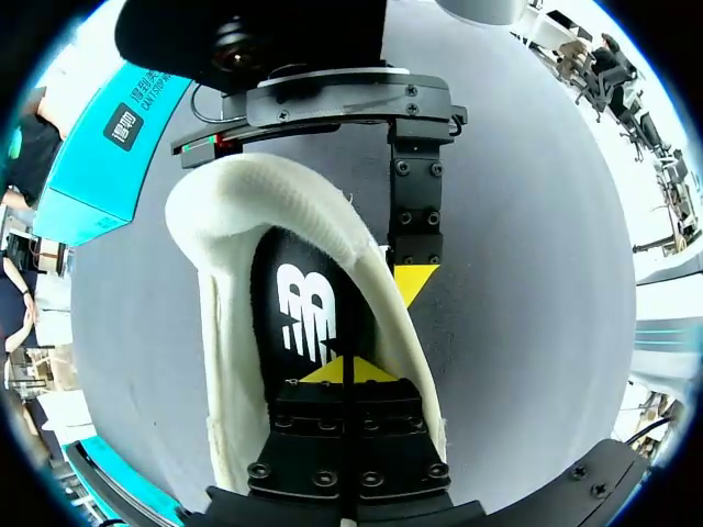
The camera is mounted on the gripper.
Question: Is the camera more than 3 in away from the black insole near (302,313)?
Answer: yes

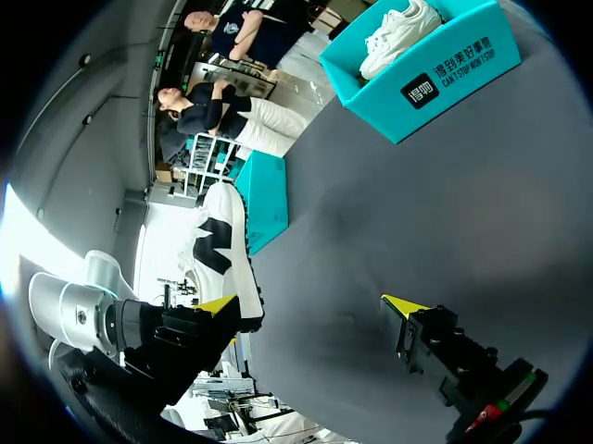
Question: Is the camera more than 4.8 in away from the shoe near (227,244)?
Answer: yes

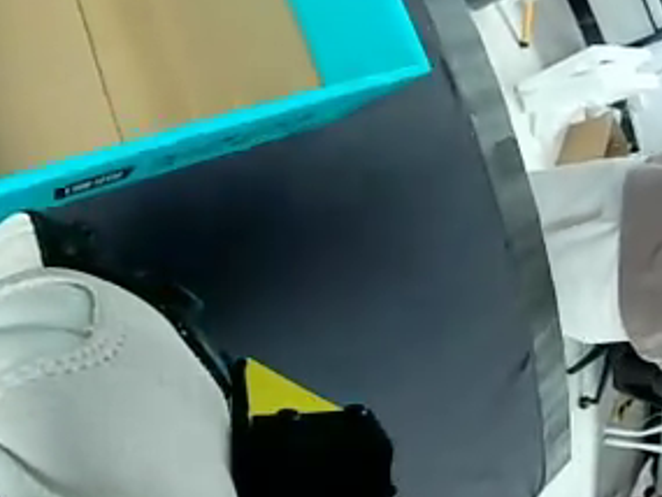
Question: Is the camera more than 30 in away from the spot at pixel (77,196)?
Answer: no

